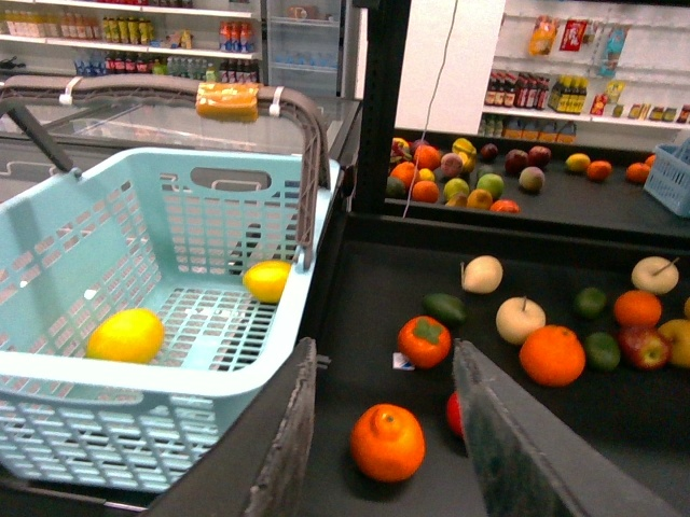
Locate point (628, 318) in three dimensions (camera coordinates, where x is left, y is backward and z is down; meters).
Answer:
(-0.558, -0.839, 0.110)

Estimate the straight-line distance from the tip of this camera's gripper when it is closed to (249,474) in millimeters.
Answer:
48

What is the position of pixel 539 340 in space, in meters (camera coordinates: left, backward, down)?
(-0.319, -0.699, 0.128)

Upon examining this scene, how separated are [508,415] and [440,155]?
5.466 ft

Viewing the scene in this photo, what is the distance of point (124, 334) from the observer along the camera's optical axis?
1.471 ft

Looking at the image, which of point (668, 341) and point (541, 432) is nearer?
point (541, 432)

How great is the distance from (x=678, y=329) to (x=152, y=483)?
33.82 inches

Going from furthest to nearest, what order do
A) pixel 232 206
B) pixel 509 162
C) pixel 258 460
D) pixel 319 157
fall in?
1. pixel 509 162
2. pixel 232 206
3. pixel 319 157
4. pixel 258 460

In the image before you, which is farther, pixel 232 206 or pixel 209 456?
pixel 232 206

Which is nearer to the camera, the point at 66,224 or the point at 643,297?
the point at 66,224

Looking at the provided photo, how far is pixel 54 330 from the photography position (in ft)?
1.380

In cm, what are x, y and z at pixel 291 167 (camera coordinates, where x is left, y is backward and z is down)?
(6.6, -53.7, -11.9)

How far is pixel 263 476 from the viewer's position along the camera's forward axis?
2.40 inches

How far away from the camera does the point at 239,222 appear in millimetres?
578

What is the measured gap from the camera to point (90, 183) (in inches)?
18.49

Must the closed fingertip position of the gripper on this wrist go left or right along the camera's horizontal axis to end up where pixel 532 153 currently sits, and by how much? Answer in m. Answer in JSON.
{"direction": "right", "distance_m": 0.686}

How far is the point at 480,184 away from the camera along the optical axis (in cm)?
133.7

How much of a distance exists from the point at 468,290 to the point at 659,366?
354 mm

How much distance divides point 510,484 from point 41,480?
0.442 m

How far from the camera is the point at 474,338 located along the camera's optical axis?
0.798m

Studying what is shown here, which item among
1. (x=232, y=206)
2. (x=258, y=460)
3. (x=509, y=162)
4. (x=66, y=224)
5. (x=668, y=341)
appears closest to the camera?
(x=258, y=460)

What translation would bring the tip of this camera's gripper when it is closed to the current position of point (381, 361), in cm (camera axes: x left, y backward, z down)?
(-5.3, -63.0, 14.7)

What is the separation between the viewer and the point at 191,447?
0.298 metres

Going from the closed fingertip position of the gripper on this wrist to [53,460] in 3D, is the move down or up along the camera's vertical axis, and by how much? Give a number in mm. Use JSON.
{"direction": "down", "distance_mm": 134}

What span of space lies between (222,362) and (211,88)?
30.1cm

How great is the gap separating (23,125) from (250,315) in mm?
316

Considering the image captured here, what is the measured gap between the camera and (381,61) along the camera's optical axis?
2.881ft
